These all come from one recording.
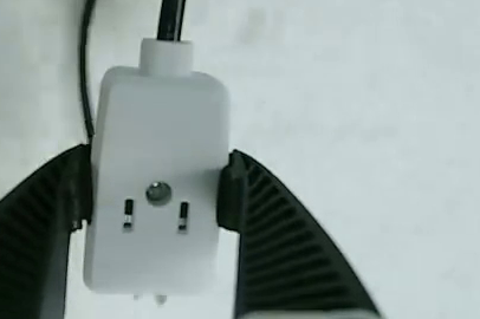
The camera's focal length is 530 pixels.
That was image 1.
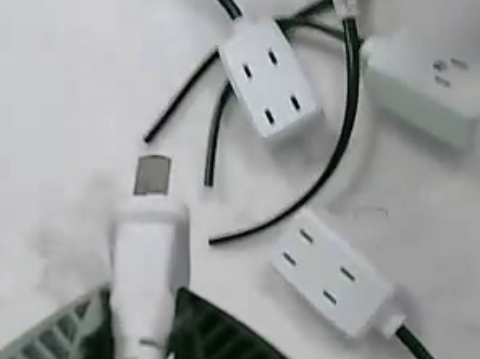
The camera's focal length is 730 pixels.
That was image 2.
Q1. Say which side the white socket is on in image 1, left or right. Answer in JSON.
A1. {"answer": "left"}

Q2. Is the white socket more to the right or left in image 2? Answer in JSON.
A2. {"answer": "right"}

